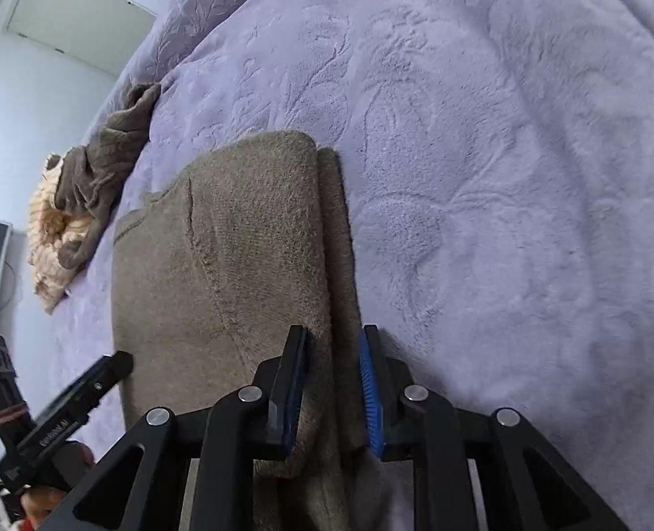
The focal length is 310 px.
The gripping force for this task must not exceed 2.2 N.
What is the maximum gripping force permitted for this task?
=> 2.2 N
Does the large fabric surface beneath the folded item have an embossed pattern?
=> Yes, the large fabric surface has an embossed pattern.
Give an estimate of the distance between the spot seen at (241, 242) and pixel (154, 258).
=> 96mm
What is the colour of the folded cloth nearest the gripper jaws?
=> Greyish brown
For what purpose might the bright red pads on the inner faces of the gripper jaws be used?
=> The pads on the inner faces of the gripper jaws are blue, not red.
